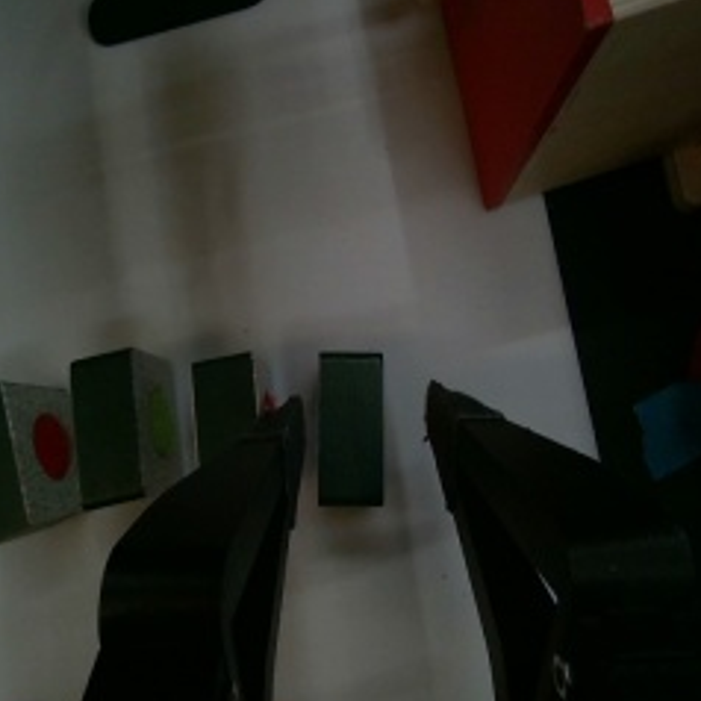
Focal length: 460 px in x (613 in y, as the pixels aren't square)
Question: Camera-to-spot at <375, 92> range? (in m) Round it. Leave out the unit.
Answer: 0.20

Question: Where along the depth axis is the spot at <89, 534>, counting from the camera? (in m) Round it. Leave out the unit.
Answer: 0.17

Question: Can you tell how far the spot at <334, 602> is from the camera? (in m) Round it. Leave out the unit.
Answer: 0.17

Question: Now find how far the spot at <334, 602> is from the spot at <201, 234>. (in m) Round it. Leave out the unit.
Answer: 0.12

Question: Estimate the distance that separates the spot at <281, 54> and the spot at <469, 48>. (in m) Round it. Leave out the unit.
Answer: 0.08

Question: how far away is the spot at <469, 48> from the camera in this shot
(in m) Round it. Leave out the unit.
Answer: 0.17

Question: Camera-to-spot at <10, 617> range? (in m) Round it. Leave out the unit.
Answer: 0.17

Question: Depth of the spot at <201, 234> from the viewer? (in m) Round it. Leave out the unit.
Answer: 0.19

